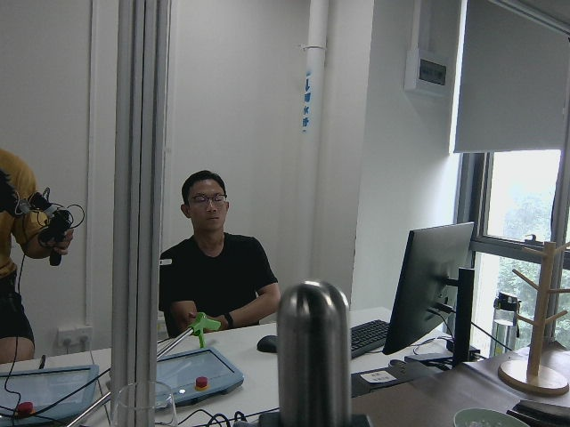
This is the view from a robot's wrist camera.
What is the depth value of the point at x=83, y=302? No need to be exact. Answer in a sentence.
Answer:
Measured from the camera, the point at x=83, y=302 is 2.4 meters away.
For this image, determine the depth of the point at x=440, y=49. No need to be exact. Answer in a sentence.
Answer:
The depth at the point at x=440, y=49 is 2.7 meters.
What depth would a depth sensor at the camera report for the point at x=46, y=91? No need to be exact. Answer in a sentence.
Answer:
The distance from the camera to the point at x=46, y=91 is 2.2 meters.
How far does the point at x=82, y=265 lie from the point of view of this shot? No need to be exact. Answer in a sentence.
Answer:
The distance from the camera to the point at x=82, y=265 is 2.4 meters.
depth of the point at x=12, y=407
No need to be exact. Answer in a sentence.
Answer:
The camera sees the point at x=12, y=407 at a depth of 0.9 meters.
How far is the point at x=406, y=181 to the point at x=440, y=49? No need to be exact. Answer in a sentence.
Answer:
Measured point to point, the point at x=406, y=181 and the point at x=440, y=49 are 0.9 meters apart.
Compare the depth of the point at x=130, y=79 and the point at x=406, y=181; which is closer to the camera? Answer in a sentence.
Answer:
The point at x=130, y=79 and the point at x=406, y=181 differ in depth, and the closer of them is the point at x=130, y=79.
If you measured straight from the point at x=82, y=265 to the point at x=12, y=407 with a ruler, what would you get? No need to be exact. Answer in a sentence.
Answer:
From the point at x=82, y=265 to the point at x=12, y=407 it is 1.6 meters.
